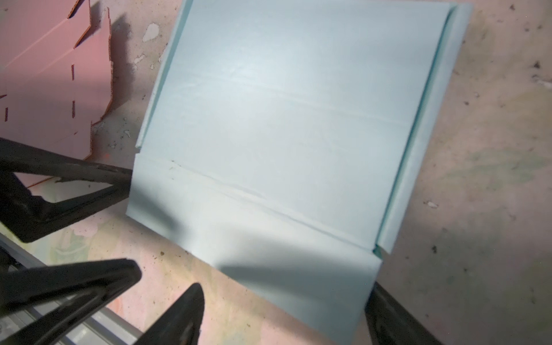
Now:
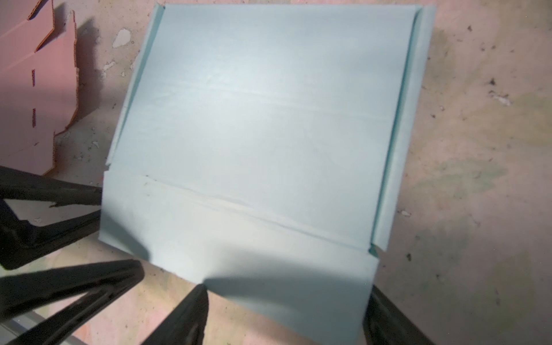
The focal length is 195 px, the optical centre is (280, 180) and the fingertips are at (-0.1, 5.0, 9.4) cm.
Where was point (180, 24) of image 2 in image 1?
[208, 15]
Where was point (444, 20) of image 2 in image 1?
[483, 1]
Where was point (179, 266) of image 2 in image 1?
[200, 249]
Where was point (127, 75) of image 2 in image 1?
[155, 67]
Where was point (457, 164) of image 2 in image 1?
[492, 154]
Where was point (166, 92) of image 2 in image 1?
[192, 82]
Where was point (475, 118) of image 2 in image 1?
[515, 104]
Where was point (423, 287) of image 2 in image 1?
[449, 280]
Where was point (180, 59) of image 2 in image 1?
[208, 48]
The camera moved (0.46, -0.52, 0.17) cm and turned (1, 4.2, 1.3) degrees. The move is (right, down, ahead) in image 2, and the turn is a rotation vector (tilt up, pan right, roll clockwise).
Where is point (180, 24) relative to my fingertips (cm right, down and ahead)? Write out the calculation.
Same point in image 1: (208, 15)
Lens distortion: small
Corrected for the turn = (208, 15) rotated by (-1, -4.2, -1.3) degrees = (189, 18)
Shift in x = 189 - 180 = 9 px, too small to triangulate
Depth ≈ 11.5 cm
Right of the camera ≈ -5.9 cm
Down from the camera ≈ -8.6 cm
From the fingertips = (right, down, depth) - fingertips = (-5.9, -8.6, 11.5) - (-0.1, 5.0, 9.4) = (-5.8, -13.6, 2.1) cm
Is that point where the fingertips would close? no
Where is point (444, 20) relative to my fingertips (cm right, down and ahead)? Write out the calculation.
Same point in image 1: (483, 1)
Lens distortion: small
Corrected for the turn = (483, 1) rotated by (-1, -4.2, -1.3) degrees = (449, 15)
Shift in x = 449 - 444 = 5 px, too small to triangulate
Depth ≈ 12.0 cm
Right of the camera ≈ 10.0 cm
Down from the camera ≈ -9.2 cm
From the fingertips = (right, down, depth) - fingertips = (10.0, -9.2, 12.0) - (-0.1, 5.0, 9.4) = (10.1, -14.2, 2.6) cm
Is that point where the fingertips would close? no
